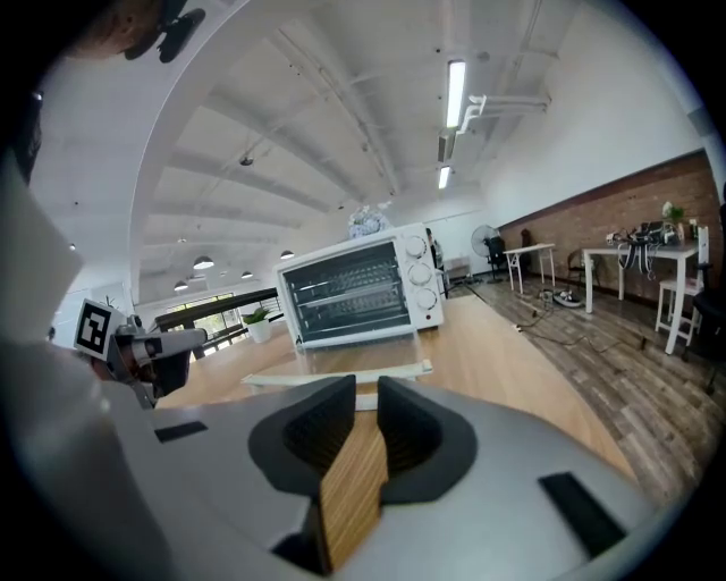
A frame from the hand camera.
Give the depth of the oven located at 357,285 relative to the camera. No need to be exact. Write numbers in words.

forty-five centimetres

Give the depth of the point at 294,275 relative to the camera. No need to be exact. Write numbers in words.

forty-six centimetres

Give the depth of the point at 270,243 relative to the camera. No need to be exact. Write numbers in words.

six hundred forty-two centimetres

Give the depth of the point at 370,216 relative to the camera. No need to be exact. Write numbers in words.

forty-four centimetres

